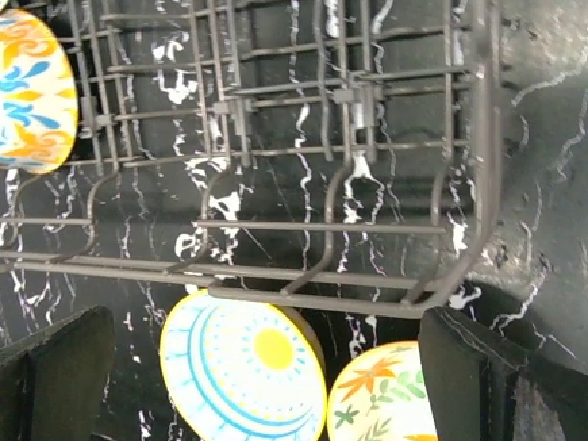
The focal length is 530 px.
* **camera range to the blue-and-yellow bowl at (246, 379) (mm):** 375
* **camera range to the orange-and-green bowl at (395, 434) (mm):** 327
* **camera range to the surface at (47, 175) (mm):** 442
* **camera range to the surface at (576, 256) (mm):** 276
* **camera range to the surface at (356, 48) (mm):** 305
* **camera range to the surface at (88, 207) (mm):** 423
